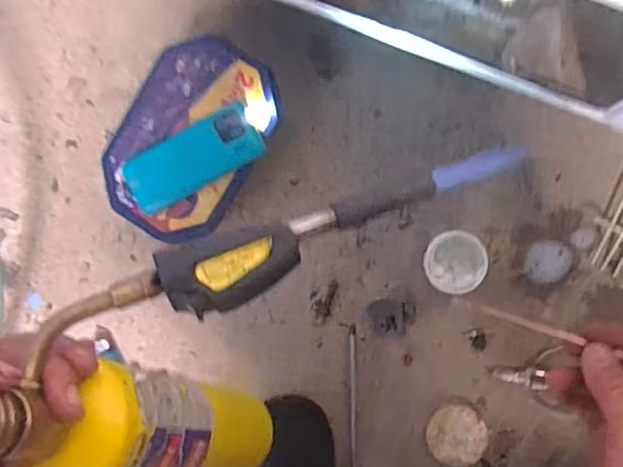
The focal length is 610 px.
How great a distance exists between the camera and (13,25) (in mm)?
643

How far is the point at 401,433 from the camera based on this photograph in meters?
0.586

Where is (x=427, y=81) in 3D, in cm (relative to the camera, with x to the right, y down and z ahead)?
(11.2, -14.6, 58.3)

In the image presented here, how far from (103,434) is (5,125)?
0.450 m

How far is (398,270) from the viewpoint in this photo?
58.8cm

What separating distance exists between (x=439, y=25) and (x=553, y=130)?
146 millimetres

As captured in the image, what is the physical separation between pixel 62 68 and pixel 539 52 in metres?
0.467

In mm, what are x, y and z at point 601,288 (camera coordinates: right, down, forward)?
(275, 52, 562)

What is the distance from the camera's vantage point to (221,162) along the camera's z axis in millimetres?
536

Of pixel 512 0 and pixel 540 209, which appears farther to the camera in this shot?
pixel 540 209

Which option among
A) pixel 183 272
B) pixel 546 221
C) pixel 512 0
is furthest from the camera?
pixel 546 221

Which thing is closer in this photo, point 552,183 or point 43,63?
point 552,183

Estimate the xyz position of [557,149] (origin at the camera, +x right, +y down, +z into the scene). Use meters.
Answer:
(0.232, -0.078, 0.563)

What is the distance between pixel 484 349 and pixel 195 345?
0.938 ft

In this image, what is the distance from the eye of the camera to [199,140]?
53.8 centimetres

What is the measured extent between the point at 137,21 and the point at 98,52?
2.00 inches

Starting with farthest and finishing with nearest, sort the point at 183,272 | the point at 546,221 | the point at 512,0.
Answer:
the point at 546,221 > the point at 512,0 > the point at 183,272

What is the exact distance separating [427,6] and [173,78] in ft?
0.773

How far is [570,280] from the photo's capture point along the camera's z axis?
0.565m

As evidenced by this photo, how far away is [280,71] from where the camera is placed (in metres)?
0.608

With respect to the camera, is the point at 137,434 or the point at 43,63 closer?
the point at 137,434

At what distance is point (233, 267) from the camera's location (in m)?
0.292

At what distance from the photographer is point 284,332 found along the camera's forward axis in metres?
0.606
